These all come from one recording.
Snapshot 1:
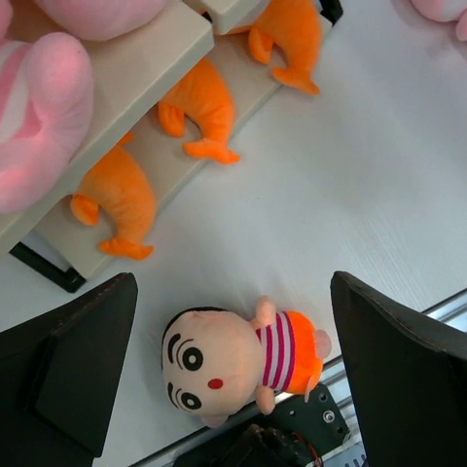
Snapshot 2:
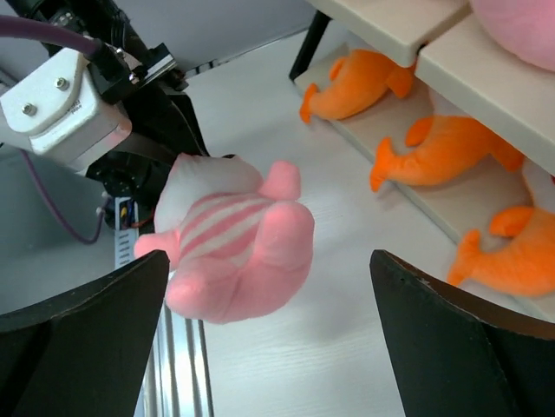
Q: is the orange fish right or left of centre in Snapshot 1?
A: Left.
